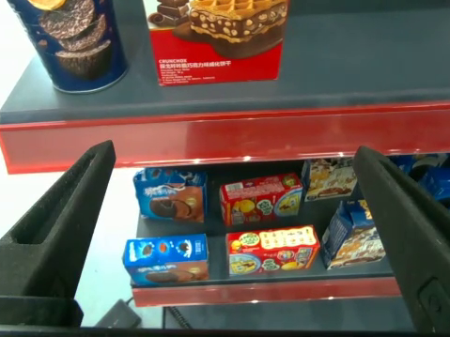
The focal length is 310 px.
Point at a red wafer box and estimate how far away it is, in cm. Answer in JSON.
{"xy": [262, 199], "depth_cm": 57.6}
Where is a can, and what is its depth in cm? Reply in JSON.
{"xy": [70, 26], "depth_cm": 21.3}
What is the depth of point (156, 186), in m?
0.589
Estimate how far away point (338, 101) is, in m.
0.235
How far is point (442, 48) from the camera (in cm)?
27.2
